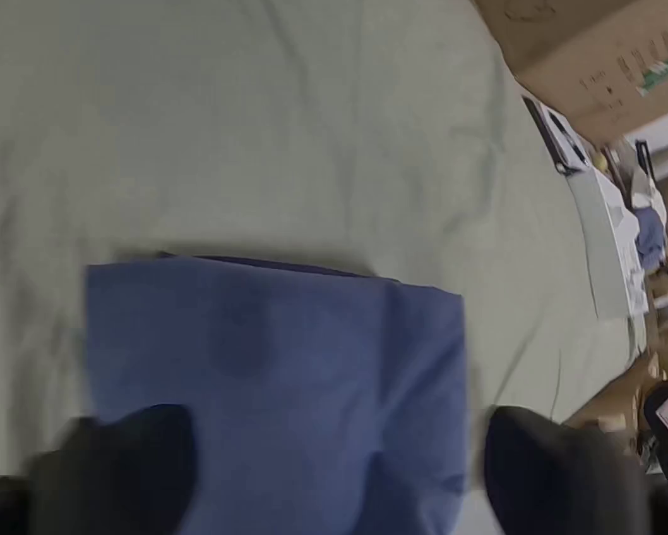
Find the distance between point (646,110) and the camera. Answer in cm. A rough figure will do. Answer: 65cm.
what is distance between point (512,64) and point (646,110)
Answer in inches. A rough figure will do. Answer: 18in.
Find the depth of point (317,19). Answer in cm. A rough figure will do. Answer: 32cm.
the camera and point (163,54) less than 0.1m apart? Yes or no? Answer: No.
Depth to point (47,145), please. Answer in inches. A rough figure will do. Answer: 6in.
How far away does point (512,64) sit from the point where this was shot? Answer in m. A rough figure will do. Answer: 0.60m.
